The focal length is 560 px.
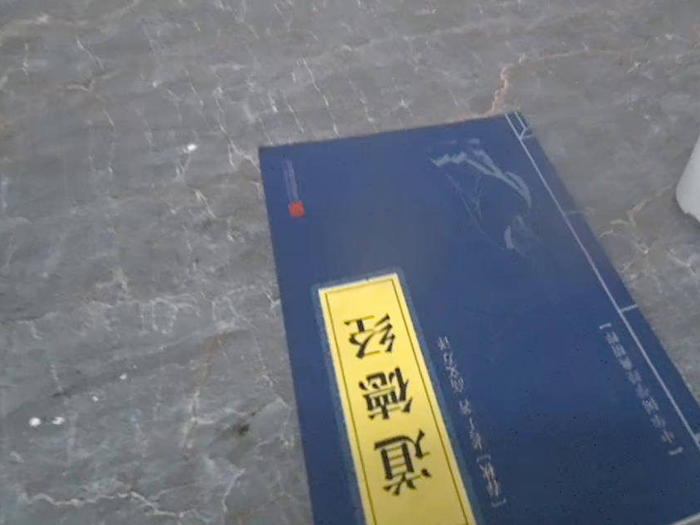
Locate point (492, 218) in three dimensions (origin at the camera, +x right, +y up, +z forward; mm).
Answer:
(61, 18, 230)

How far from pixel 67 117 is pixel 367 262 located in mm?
194

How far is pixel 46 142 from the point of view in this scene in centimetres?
31.0

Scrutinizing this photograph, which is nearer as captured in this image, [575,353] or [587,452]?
[587,452]

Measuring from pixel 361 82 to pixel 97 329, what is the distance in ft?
0.57

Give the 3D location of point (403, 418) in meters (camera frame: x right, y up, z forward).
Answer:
(0.019, -0.047, 0.183)

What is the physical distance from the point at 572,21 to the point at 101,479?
338 mm

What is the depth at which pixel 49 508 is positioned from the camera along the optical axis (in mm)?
198

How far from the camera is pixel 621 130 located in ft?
0.88

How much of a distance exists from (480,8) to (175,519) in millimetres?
320

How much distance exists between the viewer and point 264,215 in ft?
0.86

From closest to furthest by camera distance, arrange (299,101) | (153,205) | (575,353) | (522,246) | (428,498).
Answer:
(428,498) < (575,353) < (522,246) < (153,205) < (299,101)

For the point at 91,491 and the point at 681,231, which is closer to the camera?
the point at 91,491

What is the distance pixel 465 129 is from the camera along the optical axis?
269mm

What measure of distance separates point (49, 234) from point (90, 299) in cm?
4.3

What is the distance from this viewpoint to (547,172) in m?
0.24

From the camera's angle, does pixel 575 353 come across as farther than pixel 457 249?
No

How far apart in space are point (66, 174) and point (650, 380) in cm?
27.1

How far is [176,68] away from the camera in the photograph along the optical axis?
0.34m

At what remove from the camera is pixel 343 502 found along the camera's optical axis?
169mm

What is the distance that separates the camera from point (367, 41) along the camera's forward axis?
0.34 metres

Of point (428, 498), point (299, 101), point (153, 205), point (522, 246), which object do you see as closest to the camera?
point (428, 498)

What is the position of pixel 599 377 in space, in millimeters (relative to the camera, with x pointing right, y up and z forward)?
(87, -38, 183)
